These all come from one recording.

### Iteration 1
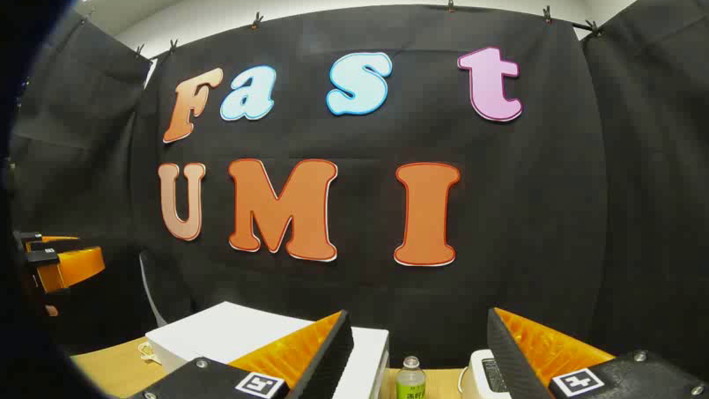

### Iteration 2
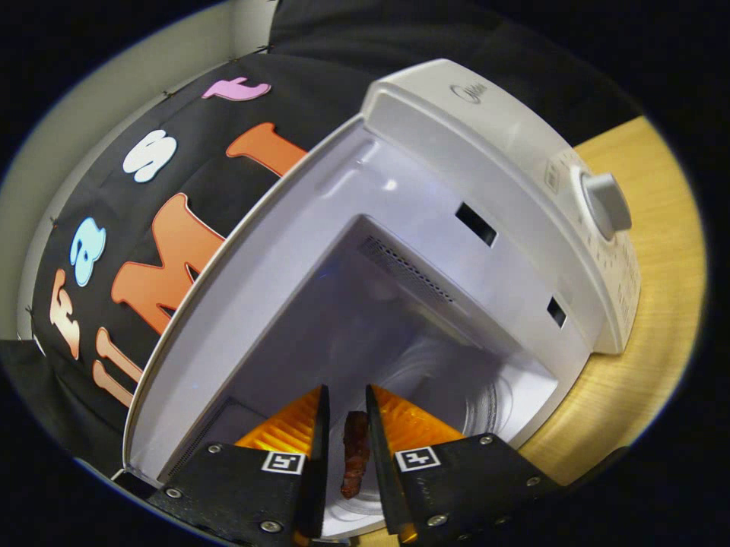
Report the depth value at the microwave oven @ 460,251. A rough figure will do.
That's 3 inches.
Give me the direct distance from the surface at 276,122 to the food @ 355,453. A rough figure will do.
Roughly 30 inches in a straight line.
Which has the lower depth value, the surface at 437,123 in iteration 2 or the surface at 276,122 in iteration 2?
The surface at 437,123 in iteration 2.
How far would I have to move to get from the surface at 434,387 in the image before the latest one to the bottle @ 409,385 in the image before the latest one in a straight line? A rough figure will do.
Close to 8 inches.
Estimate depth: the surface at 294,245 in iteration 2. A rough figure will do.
3 inches or so.
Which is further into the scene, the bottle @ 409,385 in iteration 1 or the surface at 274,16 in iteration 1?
It would be the surface at 274,16 in iteration 1.
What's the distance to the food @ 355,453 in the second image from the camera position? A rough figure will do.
That's 3 inches.
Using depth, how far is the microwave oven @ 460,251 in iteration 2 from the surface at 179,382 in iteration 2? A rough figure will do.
Around 5 inches.
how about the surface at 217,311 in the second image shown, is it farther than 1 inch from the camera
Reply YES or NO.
YES
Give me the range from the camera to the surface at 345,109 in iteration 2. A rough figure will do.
22 inches or so.
